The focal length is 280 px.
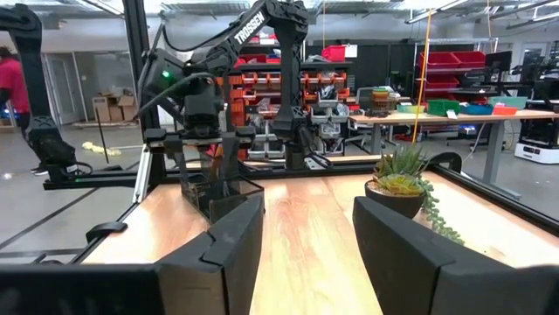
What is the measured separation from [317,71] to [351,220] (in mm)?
1969

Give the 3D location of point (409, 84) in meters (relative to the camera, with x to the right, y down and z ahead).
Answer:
(2.208, -1.281, 4.843)

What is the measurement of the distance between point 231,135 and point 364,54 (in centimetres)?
499.5

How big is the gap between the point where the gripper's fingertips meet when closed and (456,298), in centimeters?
6.2

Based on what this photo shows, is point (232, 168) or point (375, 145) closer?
point (232, 168)

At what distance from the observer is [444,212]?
52.9 cm

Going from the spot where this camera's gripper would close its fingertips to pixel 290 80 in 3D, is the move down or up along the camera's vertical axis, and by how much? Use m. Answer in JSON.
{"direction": "up", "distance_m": 0.211}

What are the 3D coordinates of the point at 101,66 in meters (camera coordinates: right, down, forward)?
(-3.190, -1.636, 4.988)

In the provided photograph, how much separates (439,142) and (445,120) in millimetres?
2573

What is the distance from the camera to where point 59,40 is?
4.791 m

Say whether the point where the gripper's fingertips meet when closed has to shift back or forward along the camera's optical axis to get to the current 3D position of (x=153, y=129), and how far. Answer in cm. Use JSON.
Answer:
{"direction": "forward", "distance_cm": 35.0}

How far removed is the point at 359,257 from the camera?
15.87 inches

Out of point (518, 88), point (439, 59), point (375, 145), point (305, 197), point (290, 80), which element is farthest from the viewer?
point (439, 59)

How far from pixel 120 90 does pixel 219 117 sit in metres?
5.508

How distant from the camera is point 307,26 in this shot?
67.4cm

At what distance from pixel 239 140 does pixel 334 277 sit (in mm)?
274

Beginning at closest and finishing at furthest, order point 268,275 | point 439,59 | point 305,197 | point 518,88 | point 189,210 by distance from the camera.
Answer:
point 268,275, point 189,210, point 305,197, point 518,88, point 439,59

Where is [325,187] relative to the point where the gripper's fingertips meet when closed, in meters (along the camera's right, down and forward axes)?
(0.094, 0.049, 0.559)

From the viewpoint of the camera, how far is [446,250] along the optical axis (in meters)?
0.063

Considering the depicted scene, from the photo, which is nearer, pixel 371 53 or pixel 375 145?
pixel 375 145

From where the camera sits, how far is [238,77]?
2.496 metres

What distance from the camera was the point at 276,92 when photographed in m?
2.409

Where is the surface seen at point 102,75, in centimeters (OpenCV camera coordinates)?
(-319.8, -149.1, 502.6)

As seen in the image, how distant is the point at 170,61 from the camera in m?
0.483

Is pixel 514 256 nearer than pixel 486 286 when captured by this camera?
No

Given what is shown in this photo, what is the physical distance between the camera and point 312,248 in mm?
428

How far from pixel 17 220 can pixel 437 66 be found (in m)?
5.749
